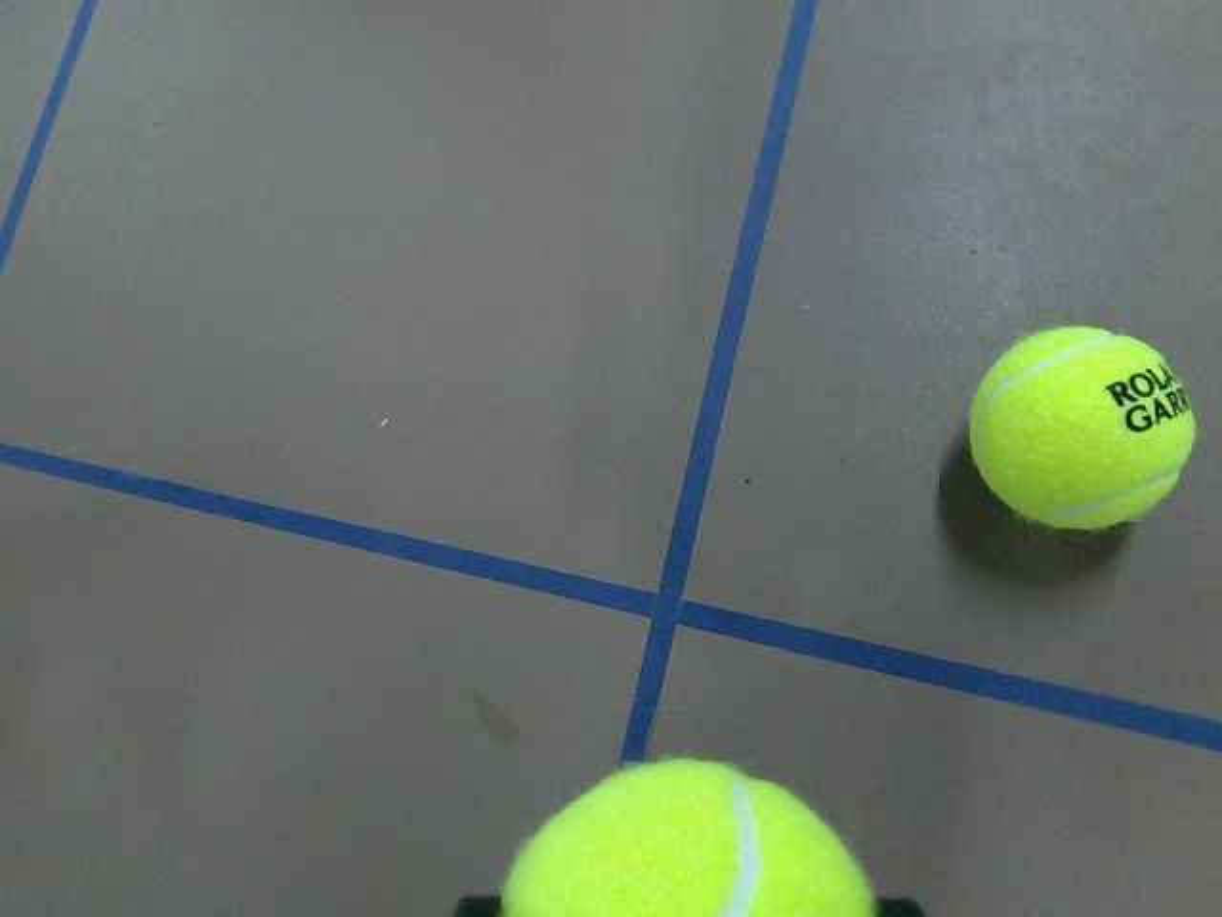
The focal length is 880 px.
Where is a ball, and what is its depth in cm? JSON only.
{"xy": [1083, 425], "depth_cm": 27.6}
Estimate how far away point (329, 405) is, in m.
0.41
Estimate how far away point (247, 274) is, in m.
0.44
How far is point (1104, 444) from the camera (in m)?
0.27
